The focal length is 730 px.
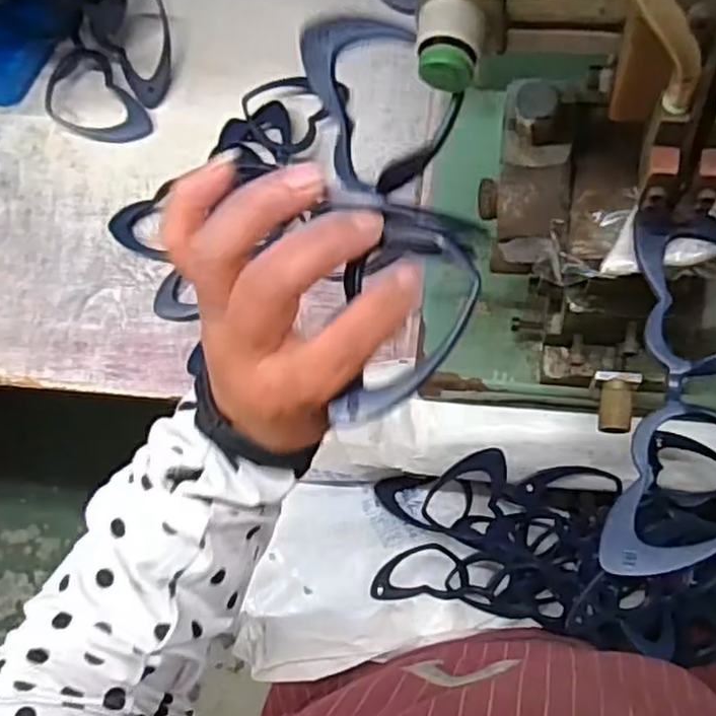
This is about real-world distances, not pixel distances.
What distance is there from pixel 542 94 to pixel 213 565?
9.71 inches

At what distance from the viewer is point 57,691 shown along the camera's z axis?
33.1 cm

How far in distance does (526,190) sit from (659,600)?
313 mm

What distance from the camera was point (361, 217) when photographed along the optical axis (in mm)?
267

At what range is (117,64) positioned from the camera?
594 mm

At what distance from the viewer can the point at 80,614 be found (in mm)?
339

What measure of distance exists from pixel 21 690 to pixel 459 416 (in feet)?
0.945

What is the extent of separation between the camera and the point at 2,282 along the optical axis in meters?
0.577

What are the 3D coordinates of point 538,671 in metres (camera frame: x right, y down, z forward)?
(0.083, 0.145, 0.311)

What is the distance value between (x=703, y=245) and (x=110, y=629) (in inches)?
12.00

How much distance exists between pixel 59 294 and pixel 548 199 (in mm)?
383

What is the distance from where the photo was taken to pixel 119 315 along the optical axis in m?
0.550

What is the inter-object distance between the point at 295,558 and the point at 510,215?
1.114 feet

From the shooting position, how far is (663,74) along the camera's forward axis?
0.793 feet

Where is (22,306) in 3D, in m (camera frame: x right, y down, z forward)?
(-0.236, -0.031, 0.568)

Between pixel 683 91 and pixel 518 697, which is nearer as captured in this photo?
pixel 683 91

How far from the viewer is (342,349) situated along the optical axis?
0.836 ft

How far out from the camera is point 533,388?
0.436 meters

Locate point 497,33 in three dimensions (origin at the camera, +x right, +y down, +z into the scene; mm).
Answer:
(48, -105, 257)
